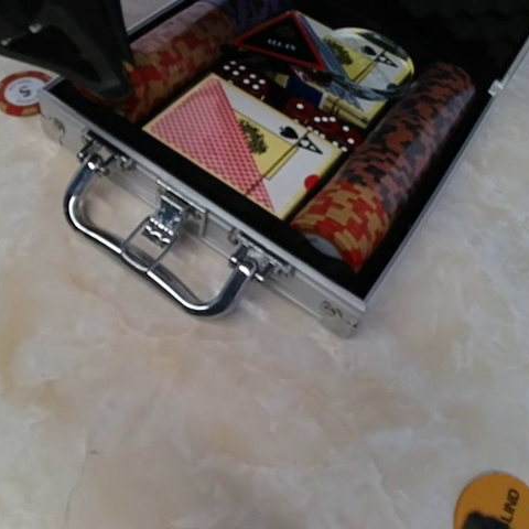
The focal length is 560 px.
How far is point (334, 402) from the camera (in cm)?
25.2
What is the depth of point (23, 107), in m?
0.324
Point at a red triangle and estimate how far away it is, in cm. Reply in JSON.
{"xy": [282, 39], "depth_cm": 33.0}
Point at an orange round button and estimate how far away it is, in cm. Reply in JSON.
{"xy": [500, 496], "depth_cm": 23.3}
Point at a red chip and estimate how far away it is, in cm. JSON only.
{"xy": [15, 98], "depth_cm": 32.8}
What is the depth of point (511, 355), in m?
0.274
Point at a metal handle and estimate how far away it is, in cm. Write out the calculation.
Pixel: (250, 265)
Edges: (133, 270), (179, 204)
Span in the image = sqrt((179 - 133)**2 + (270 - 204)**2) = 80 px
Physical span ~ 3.8 cm
Distance from the camera = focal length * physical span / span in the image = 560 * 3.8 / 80 = 26.6 cm
